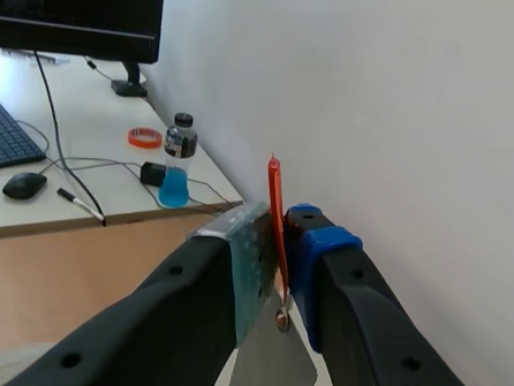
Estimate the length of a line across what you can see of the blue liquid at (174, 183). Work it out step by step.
Real size ≈ 9.0 cm
Edges: (174, 168), (174, 206)
Size in pixels = 206 − 168 = 38 px
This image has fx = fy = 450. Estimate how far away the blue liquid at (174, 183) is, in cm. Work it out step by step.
Depth = focal length × real size / size in pixels = 450 × 9.0 / 38 = 106.6 cm
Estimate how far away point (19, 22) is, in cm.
111.7
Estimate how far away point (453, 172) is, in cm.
69.7
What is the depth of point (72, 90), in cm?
141.6
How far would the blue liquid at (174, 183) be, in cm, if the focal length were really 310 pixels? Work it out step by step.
Depth = focal length × real size / size in pixels = 310 × 9.0 / 38 = 73.4 cm
